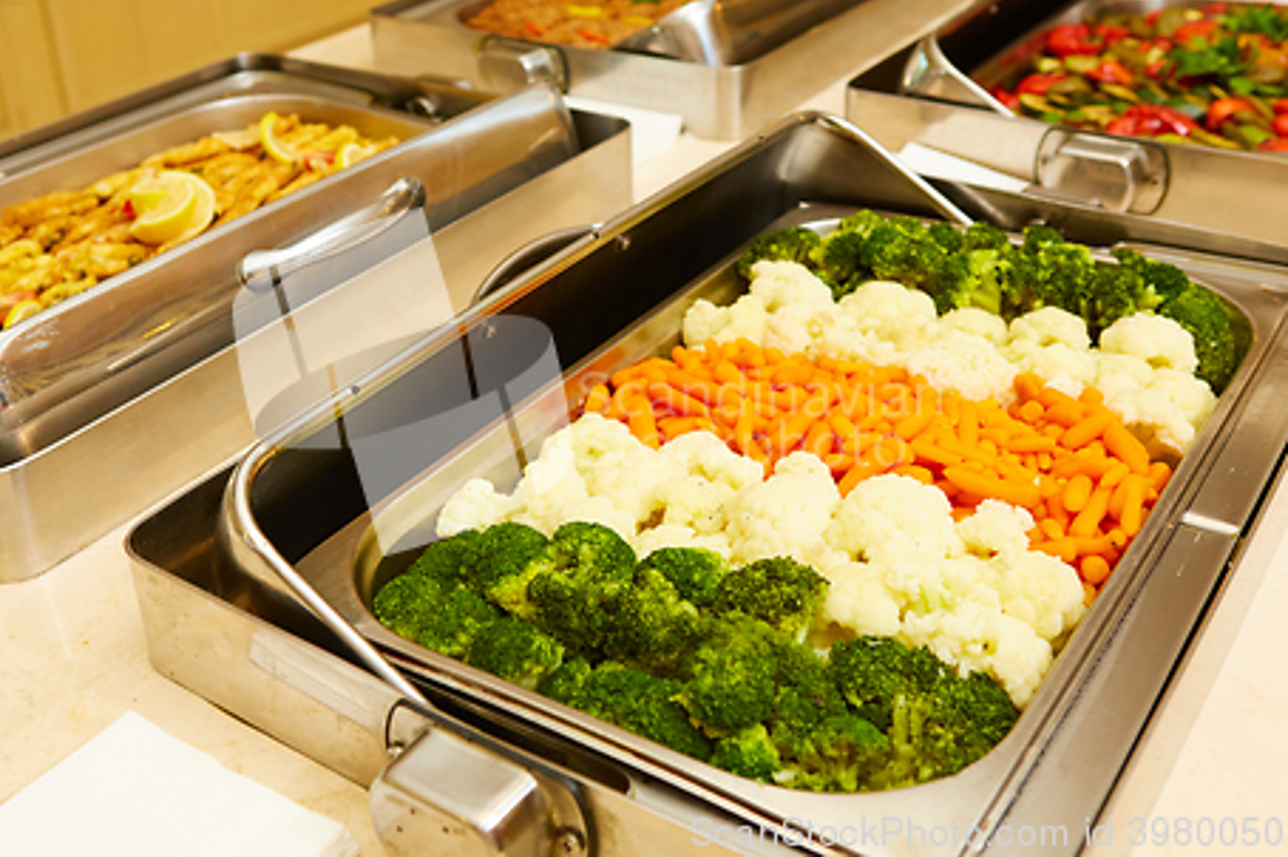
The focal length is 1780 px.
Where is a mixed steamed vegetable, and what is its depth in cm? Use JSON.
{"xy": [835, 500], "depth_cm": 85.7}
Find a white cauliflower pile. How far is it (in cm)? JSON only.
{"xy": [812, 529], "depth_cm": 82.8}
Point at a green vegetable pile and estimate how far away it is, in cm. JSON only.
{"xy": [696, 654], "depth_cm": 75.2}
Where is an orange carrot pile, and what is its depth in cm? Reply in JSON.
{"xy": [909, 438], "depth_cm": 91.2}
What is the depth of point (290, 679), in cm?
75.8
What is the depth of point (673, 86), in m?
1.384
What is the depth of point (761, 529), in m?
0.826
